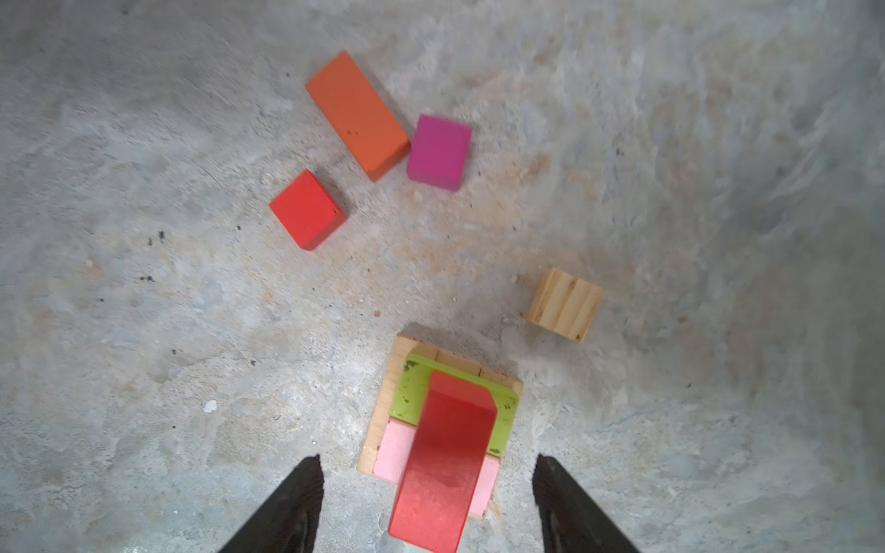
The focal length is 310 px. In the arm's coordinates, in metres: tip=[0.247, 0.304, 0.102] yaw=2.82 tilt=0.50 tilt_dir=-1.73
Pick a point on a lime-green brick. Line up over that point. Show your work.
Lime-green brick: pixel (413, 385)
Going straight down, the gripper lands at: (429, 435)
Error right in the picture ≈ -0.010 m
Error up in the picture ≈ 0.010 m
Picture right, in the arm's axes = (cos(yaw), sin(yaw)) = (cos(2.82), sin(2.82)) = (-0.949, 0.316)
Picture up, in the arm's axes = (-sin(yaw), cos(yaw)) = (-0.316, -0.949)
Move = error right * picture right + error up * picture up = -0.010 * (-0.949, 0.316) + 0.010 * (-0.316, -0.949) = (0.006, -0.013) m
Goal = tip + move = (0.247, 0.304) + (0.006, -0.013) = (0.253, 0.291) m
Length of the move = sqrt(0.006^2 + (-0.013)^2) = 0.014 m
Lined up before the move (within 0.02 m)? 0.014 < 0.02, so yes
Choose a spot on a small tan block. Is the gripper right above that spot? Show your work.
Small tan block: pixel (567, 302)
Going straight down, the gripper lands at: (429, 435)
Error right in the picture ≈ 0.072 m
Error up in the picture ≈ 0.049 m
Picture right, in the arm's axes = (cos(yaw), sin(yaw)) = (cos(2.82), sin(2.82)) = (-0.949, 0.316)
Picture up, in the arm's axes = (-sin(yaw), cos(yaw)) = (-0.316, -0.949)
Move = error right * picture right + error up * picture up = 0.072 * (-0.949, 0.316) + 0.049 * (-0.316, -0.949) = (-0.084, -0.024) m
Goal = tip + move = (0.247, 0.304) + (-0.084, -0.024) = (0.163, 0.280) m
Length of the move = sqrt((-0.084)^2 + (-0.024)^2) = 0.087 m
Lined up (within 0.02 m)? 0.087 >= 0.02, so no
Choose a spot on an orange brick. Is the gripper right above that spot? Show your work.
Orange brick: pixel (357, 114)
Going straight down, the gripper lands at: (429, 435)
Error right in the picture ≈ -0.042 m
Error up in the picture ≈ 0.148 m
Picture right, in the arm's axes = (cos(yaw), sin(yaw)) = (cos(2.82), sin(2.82)) = (-0.949, 0.316)
Picture up, in the arm's axes = (-sin(yaw), cos(yaw)) = (-0.316, -0.949)
Move = error right * picture right + error up * picture up = -0.042 * (-0.949, 0.316) + 0.148 * (-0.316, -0.949) = (-0.007, -0.154) m
Goal = tip + move = (0.247, 0.304) + (-0.007, -0.154) = (0.240, 0.150) m
Length of the move = sqrt((-0.007)^2 + (-0.154)^2) = 0.154 m
Lined up (within 0.02 m)? 0.154 >= 0.02, so no
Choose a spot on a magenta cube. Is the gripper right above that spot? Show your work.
Magenta cube: pixel (440, 143)
Going straight down, the gripper lands at: (429, 435)
Error right in the picture ≈ 0.004 m
Error up in the picture ≈ 0.131 m
Picture right, in the arm's axes = (cos(yaw), sin(yaw)) = (cos(2.82), sin(2.82)) = (-0.949, 0.316)
Picture up, in the arm's axes = (-sin(yaw), cos(yaw)) = (-0.316, -0.949)
Move = error right * picture right + error up * picture up = 0.004 * (-0.949, 0.316) + 0.131 * (-0.316, -0.949) = (-0.045, -0.123) m
Goal = tip + move = (0.247, 0.304) + (-0.045, -0.123) = (0.202, 0.181) m
Length of the move = sqrt((-0.045)^2 + (-0.123)^2) = 0.131 m
Lined up (within 0.02 m)? 0.131 >= 0.02, so no
